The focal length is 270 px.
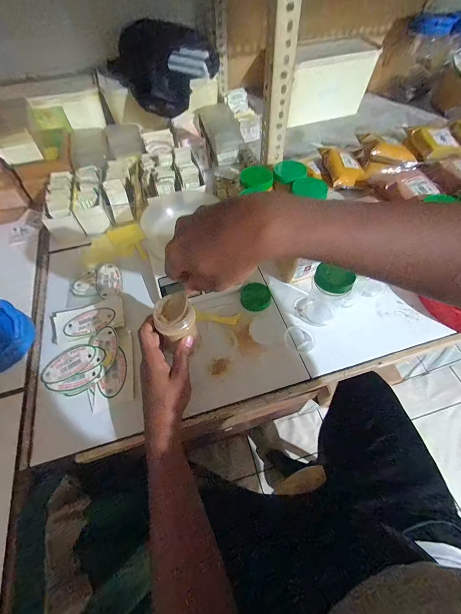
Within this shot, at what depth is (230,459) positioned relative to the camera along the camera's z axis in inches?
39.67

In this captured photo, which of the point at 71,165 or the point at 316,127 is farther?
the point at 316,127

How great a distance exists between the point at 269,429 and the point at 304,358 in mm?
745

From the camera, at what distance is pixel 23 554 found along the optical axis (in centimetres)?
32.2

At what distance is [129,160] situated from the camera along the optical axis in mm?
632

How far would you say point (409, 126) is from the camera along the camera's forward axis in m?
0.698

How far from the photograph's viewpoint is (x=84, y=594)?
36.0 centimetres

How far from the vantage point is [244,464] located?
39.37 inches

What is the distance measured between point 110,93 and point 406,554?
1.066 metres

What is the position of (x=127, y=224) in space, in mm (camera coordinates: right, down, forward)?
(-227, -183, 599)

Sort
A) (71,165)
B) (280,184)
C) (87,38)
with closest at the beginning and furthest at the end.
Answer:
(280,184) → (71,165) → (87,38)

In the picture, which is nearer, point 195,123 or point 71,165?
point 71,165

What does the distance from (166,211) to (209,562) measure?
0.522m

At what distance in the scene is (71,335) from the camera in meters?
0.451

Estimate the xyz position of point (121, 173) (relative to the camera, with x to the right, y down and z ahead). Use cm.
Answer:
(-23.8, -29.3, 59.4)

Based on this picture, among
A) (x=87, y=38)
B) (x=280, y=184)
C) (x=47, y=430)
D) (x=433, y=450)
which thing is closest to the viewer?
(x=47, y=430)

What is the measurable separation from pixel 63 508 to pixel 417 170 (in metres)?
0.885

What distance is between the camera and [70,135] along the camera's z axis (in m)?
0.657

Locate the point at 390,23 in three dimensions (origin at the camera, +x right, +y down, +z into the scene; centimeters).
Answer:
(46.3, -82.1, 78.4)

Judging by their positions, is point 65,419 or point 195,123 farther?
point 195,123

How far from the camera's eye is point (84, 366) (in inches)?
16.72

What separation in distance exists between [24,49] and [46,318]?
67.0 cm

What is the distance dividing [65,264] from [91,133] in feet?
1.184
